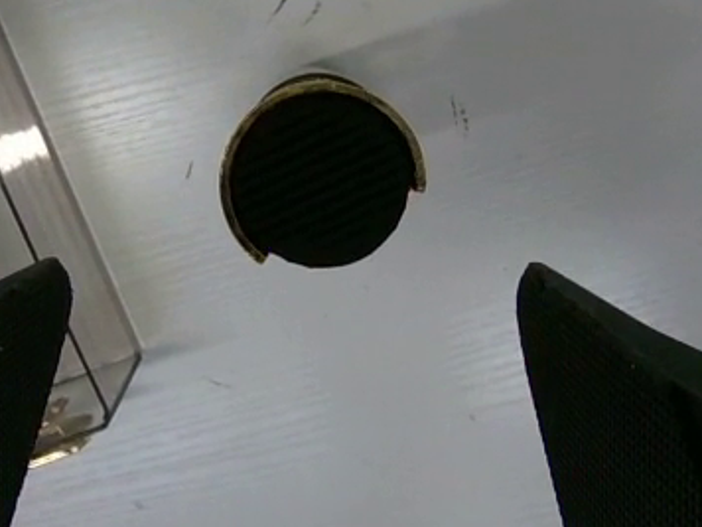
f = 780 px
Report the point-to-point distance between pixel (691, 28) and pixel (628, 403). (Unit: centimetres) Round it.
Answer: 28
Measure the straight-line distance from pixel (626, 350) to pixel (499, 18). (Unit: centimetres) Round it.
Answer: 25
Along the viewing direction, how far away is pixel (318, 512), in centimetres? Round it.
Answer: 38
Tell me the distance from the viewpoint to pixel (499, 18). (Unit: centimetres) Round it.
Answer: 32
